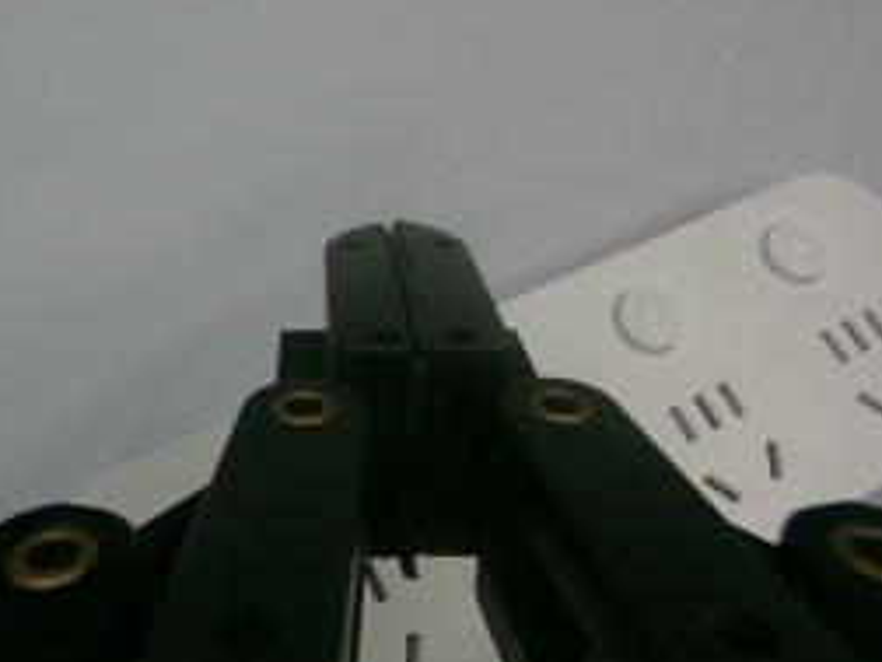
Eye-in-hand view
1. How far should the jaws open to grab the round button @ x=649, y=313?
1.5 centimetres
2. For this image, determine the depth of the round button @ x=649, y=313.
16.7 centimetres
